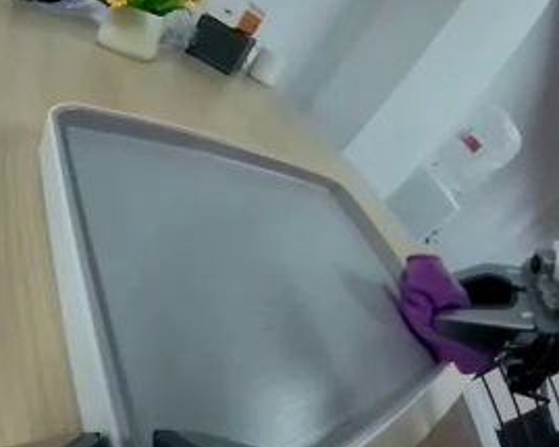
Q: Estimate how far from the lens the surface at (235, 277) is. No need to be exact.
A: 21 cm
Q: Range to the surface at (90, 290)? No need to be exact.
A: 11 cm
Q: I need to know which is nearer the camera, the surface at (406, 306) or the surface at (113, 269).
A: the surface at (113, 269)
